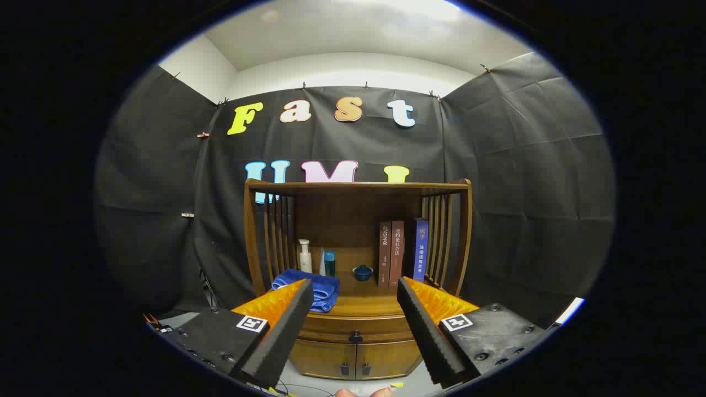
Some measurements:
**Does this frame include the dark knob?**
Yep

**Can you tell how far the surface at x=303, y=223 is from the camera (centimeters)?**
Approx. 72.3 centimetres

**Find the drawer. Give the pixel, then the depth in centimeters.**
x=331, y=330, 37.2 centimetres

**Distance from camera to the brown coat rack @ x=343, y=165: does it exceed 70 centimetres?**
This image doesn't seem to have a brown coat rack in it.

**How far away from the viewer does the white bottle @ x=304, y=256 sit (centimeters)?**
Approx. 59.7 centimetres

